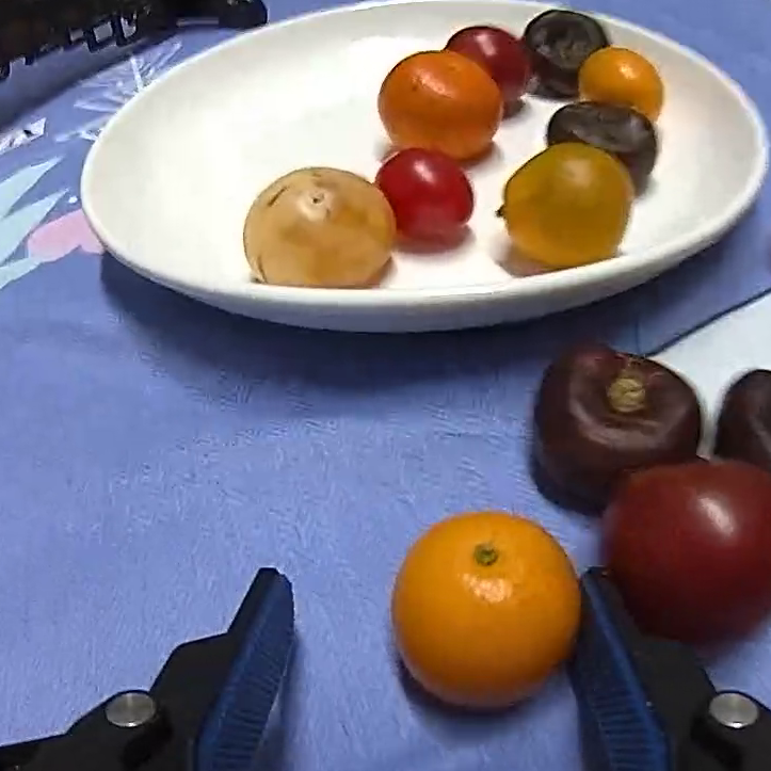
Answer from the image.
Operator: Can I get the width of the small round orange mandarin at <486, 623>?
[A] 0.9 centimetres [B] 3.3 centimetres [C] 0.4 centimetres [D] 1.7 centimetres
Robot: B
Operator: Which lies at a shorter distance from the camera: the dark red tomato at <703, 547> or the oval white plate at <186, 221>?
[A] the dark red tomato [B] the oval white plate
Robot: A
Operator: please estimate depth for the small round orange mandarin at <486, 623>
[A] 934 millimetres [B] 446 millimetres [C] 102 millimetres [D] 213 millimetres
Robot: C
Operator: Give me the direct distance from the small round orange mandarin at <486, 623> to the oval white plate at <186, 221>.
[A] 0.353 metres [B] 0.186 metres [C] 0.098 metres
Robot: B
